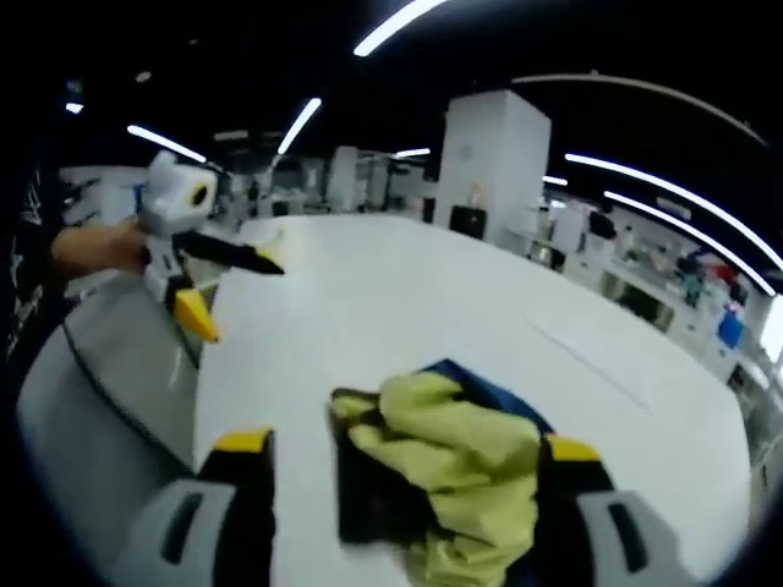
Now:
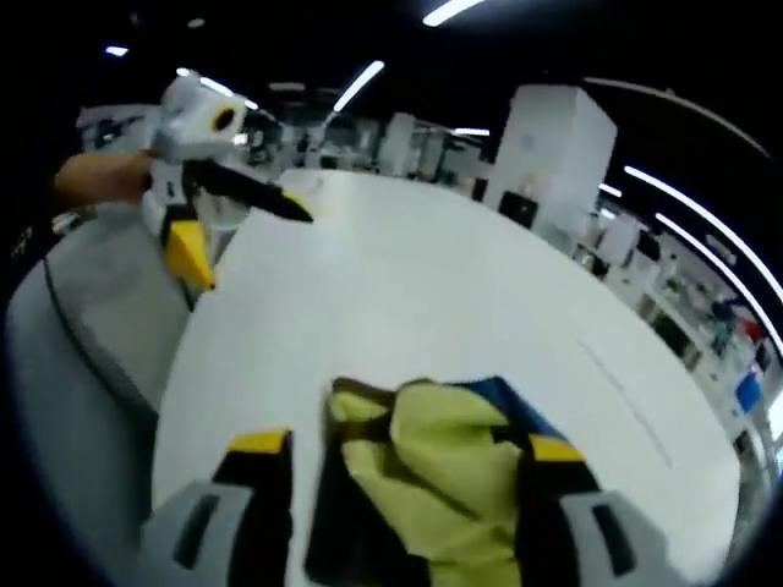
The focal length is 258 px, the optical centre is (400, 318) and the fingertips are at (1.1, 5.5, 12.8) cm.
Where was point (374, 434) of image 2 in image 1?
[370, 420]
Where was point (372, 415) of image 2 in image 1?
[366, 408]
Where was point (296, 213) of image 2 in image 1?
[271, 268]
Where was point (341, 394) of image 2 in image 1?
[340, 399]
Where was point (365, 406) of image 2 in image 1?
[359, 404]
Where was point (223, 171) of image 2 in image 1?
[203, 239]
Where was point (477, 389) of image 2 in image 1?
[436, 371]
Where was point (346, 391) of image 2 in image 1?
[344, 397]
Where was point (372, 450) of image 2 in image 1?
[370, 429]
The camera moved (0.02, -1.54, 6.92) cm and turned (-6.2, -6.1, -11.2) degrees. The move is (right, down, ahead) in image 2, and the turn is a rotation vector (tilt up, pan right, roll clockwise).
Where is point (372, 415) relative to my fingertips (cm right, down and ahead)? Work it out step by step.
In image 1: (366, 408)
Lens distortion: small
Corrected for the turn = (366, 408) rotated by (6.2, 6.1, 11.2) degrees = (381, 372)
Disparity in y = 372 - 415 = -43 px
Pixels from centre = 372 - 318 = 54 px
Depth = (focal length · move down - pixels from centre · move ahead) / disparity = (258 · (-1.54) - 54 · 6.92) / (-43) = (-397.32 - 373.68) / (-43) = -771 / (-43) = 17.9 cm
Right of the camera ≈ -2.1 cm
Down from the camera ≈ 7.1 cm
Offset = (right, down, depth) - fingertips = (-2.1, 7.1, 17.9) - (1.1, 5.5, 12.8) = (-3.2, 1.6, 5.1) cm
Between the fingers? no
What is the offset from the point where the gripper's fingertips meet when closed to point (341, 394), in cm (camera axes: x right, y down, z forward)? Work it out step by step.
In image 1: (340, 399)
Lens distortion: small
Corrected for the turn = (340, 399) rotated by (6.2, 6.1, 11.2) degrees = (358, 358)
Disparity in y = 358 - 394 = -36 px
Pixels from centre = 358 - 318 = 40 px
Depth = (focal length · move down - pixels from centre · move ahead) / disparity = (258 · (-1.54) - 40 · 6.92) / (-36) = (-397.32 - 276.8) / (-36) = -674.12 / (-36) = 18.7 cm
Right of the camera ≈ -4.5 cm
Down from the camera ≈ 5.8 cm
Offset = (right, down, depth) - fingertips = (-4.5, 5.8, 18.7) - (1.1, 5.5, 12.8) = (-5.6, 0.3, 5.9) cm
Between the fingers? no
